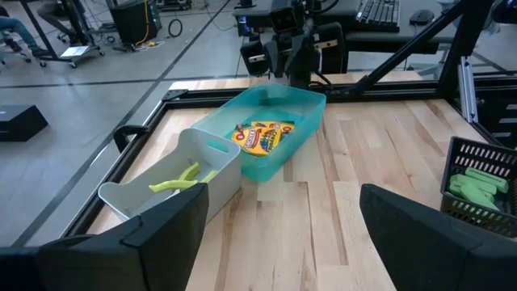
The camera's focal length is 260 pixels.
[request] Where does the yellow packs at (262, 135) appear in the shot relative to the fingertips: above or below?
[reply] above
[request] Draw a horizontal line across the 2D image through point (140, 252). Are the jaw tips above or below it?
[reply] above
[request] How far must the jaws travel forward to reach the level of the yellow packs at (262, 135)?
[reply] around 17.1 inches
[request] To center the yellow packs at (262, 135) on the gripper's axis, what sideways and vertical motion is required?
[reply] 0.3 inches to the left / 4.3 inches down
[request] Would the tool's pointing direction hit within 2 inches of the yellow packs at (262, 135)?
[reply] no
